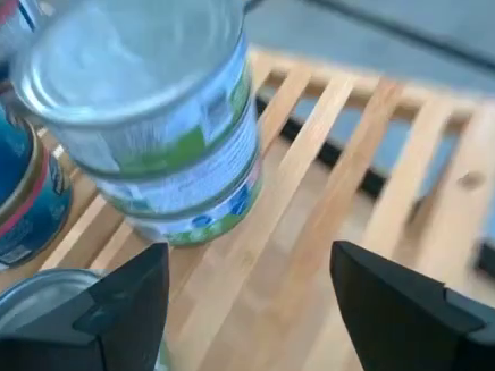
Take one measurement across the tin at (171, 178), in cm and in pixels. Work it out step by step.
Actual span ≈ 7.0 cm
Edge pixels: (113, 205), (258, 139)
Span in the image = sqrt((258 - 113)^2 + (205 - 139)^2) = 159 px
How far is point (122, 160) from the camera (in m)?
0.128
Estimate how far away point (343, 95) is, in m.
0.223
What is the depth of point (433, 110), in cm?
20.6
